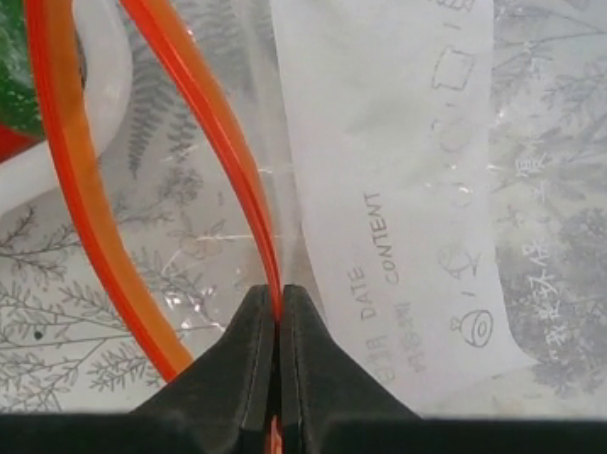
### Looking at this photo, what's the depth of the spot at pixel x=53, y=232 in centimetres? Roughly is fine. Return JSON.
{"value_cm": 31}

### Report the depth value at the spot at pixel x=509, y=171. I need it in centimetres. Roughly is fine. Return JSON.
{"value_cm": 30}

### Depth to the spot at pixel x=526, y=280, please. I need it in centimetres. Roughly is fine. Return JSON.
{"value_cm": 30}

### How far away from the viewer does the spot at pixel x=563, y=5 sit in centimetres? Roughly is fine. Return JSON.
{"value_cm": 30}

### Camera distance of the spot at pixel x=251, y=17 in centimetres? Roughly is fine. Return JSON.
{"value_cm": 30}

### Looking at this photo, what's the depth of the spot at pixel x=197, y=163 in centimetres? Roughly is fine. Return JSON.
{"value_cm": 31}

